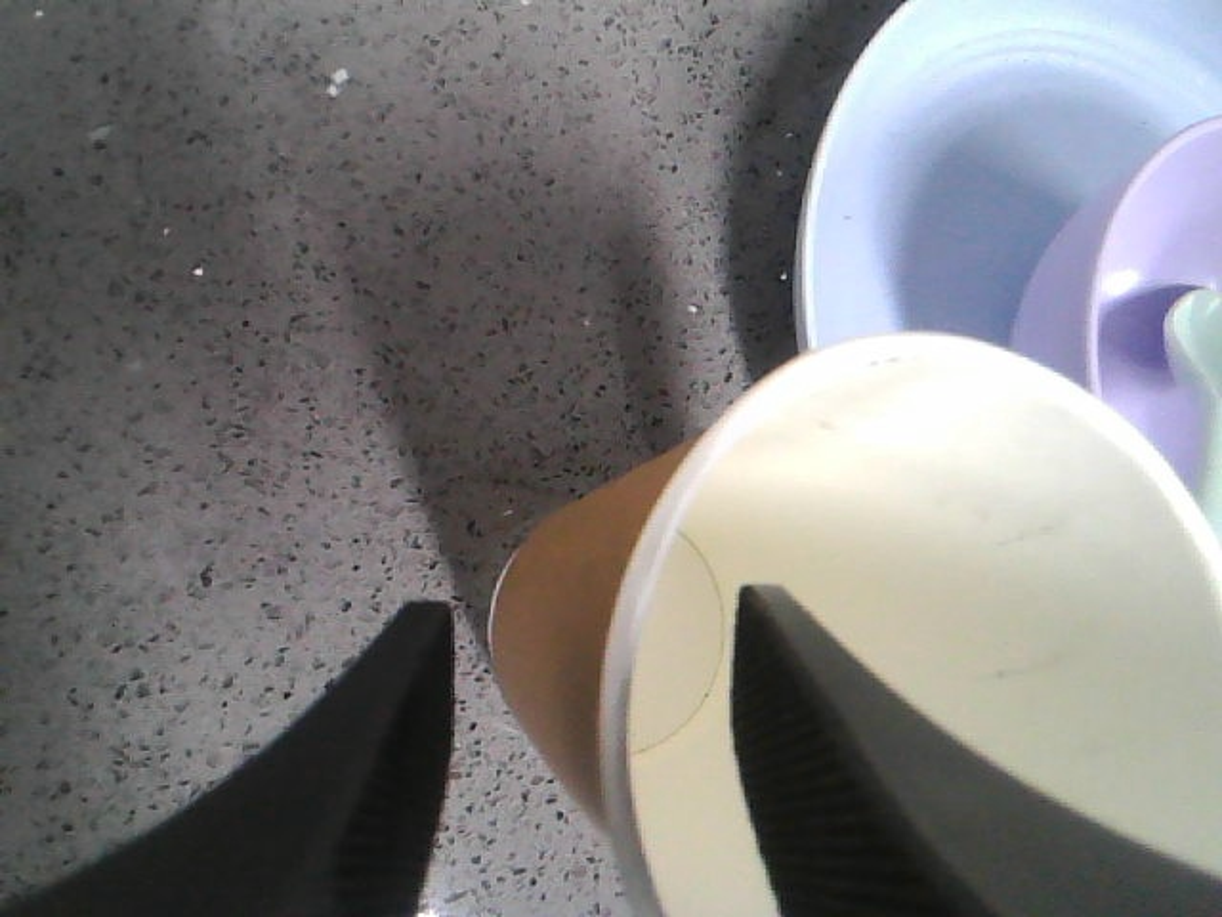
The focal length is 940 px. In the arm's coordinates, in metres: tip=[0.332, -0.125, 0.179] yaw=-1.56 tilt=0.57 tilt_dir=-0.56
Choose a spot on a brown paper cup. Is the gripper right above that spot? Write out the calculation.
Brown paper cup: at (531, 644)
Going straight down, the gripper lands at: (595, 651)
Error right in the picture ~ 0.003 m
Error up in the picture ~ -0.005 m
Picture right, in the arm's axes = (cos(yaw), sin(yaw)) = (cos(-1.56), sin(-1.56)) = (0.011, -1.000)
Picture up, in the arm's axes = (-sin(yaw), cos(yaw)) = (1.000, 0.011)
Move = error right * picture right + error up * picture up = 0.003 * (0.011, -1.000) + (-0.005) * (1.000, 0.011) = (-0.005, -0.003) m
Target = tip + move = (0.332, -0.125) + (-0.005, -0.003) = (0.327, -0.128) m
Length of the move = sqrt((-0.005)**2 + (-0.003)**2) = 0.006 m
Lined up (within 0.02 m)? 0.006 < 0.02, so yes
